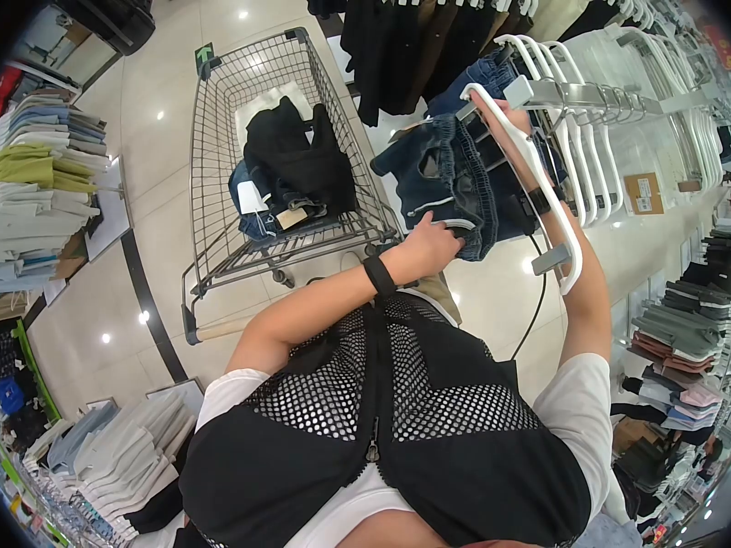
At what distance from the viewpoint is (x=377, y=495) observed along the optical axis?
5.87 inches

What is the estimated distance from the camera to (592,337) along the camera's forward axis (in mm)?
278

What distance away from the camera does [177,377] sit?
4.618 ft

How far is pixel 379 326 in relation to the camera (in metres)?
0.38

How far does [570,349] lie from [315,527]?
0.36m

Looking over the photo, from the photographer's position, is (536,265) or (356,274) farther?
(356,274)

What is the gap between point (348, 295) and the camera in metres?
0.38

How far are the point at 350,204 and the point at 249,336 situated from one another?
561 millimetres

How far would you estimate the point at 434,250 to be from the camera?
0.42 metres

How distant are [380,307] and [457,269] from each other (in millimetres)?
1065

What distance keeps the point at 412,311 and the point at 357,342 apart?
126mm

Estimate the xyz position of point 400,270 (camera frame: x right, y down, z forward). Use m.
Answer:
(0.050, -0.005, 0.400)

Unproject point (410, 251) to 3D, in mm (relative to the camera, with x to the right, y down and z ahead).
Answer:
(65, -32, 406)

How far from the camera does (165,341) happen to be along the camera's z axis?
1393 mm

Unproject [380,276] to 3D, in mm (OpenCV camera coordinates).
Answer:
(21, 4, 399)

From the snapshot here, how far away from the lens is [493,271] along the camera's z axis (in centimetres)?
137.4

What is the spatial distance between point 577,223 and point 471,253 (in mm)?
183

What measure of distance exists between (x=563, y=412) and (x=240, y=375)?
14.48 inches

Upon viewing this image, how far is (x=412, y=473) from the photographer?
16.6 cm
